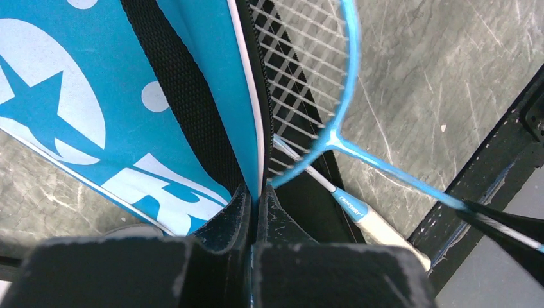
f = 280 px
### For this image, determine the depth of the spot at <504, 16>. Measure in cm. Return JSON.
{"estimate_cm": 31.7}

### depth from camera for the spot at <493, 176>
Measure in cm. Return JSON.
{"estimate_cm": 39.0}

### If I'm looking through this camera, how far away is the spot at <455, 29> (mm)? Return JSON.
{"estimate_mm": 303}

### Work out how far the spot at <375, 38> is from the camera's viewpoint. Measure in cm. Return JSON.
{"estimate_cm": 27.6}

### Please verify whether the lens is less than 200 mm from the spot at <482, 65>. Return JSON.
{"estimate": false}

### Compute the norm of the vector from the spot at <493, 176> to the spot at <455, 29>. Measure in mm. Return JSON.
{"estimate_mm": 222}

